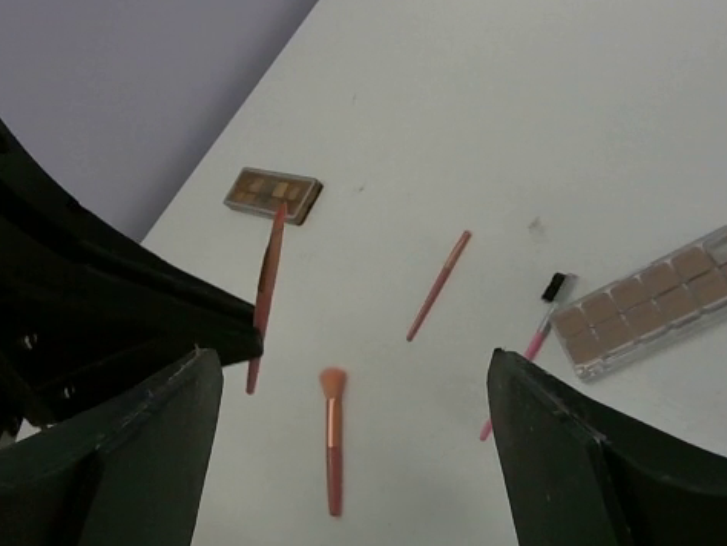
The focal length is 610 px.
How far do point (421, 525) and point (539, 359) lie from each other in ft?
0.456

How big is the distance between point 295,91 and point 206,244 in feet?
0.722

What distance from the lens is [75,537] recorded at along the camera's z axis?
7.2 centimetres

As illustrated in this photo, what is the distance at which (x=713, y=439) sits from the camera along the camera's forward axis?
1.123 ft

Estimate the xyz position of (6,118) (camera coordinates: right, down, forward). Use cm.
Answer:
(-39.5, -17.1, 65.7)

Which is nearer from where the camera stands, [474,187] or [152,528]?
[152,528]

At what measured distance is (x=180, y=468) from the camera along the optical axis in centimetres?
11.3

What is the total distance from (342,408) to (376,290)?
10.6 centimetres

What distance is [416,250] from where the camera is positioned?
1.720 feet

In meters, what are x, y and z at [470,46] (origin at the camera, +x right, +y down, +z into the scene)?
(0.107, -0.228, 0.611)

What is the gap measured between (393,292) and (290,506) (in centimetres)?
19.2

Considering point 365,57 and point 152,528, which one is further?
point 365,57

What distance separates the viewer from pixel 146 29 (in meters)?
0.718

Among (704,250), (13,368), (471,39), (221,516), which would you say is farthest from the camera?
(471,39)

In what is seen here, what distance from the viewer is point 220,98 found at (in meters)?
0.811

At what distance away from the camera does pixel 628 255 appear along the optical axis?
0.421m

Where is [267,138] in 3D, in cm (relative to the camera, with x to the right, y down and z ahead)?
(-11.6, -16.2, 72.9)

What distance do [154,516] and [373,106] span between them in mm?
595

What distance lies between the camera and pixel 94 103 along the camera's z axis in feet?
2.330

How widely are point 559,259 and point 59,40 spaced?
0.584 metres

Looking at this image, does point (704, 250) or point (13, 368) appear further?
point (704, 250)

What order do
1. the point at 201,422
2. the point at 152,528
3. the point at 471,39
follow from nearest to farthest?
the point at 152,528
the point at 201,422
the point at 471,39

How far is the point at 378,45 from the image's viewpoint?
0.698 metres
